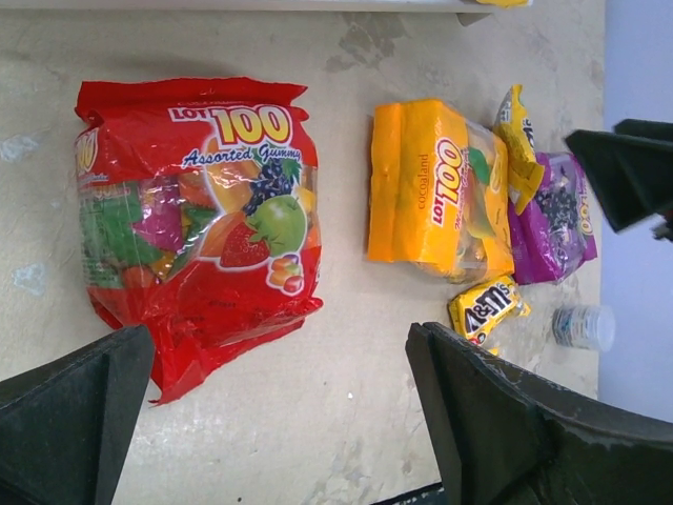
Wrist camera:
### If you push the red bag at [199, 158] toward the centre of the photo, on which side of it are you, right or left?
Left

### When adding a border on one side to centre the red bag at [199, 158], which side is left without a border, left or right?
Right

